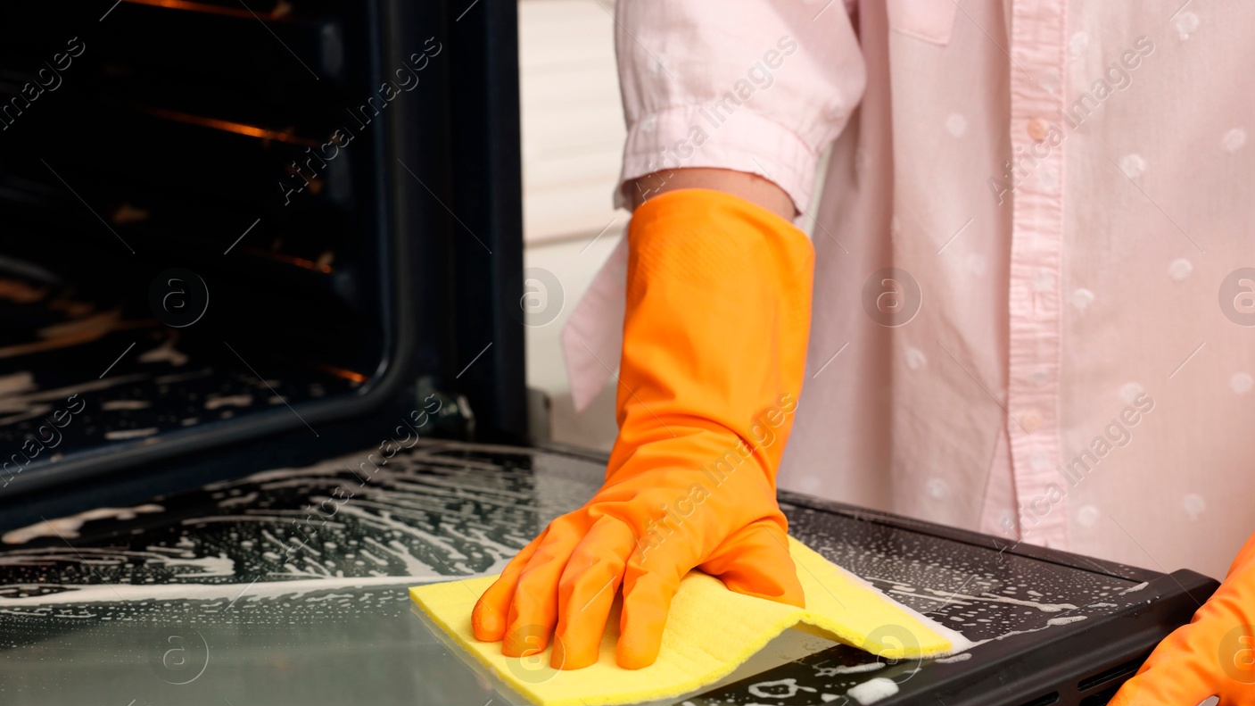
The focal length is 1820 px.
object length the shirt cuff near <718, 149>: 0.109 metres
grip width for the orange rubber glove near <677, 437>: 0.088 metres
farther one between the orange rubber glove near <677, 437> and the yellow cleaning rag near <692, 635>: The orange rubber glove
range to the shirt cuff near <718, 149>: 1.026 metres
